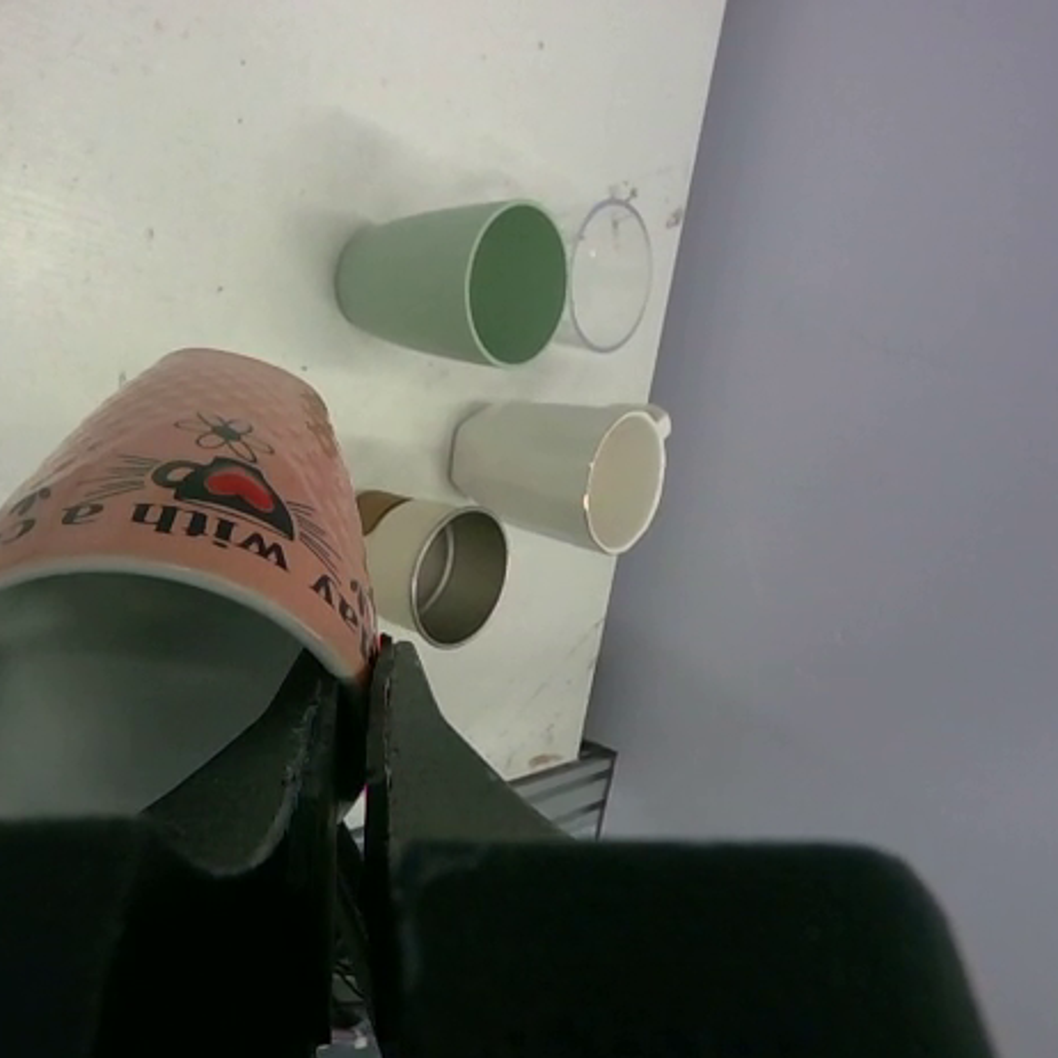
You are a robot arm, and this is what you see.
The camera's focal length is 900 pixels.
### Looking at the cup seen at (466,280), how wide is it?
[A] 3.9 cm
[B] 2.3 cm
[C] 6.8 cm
C

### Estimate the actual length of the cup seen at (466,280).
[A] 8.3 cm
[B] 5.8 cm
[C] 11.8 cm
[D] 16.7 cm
C

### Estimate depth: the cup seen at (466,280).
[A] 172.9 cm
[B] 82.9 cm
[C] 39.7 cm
C

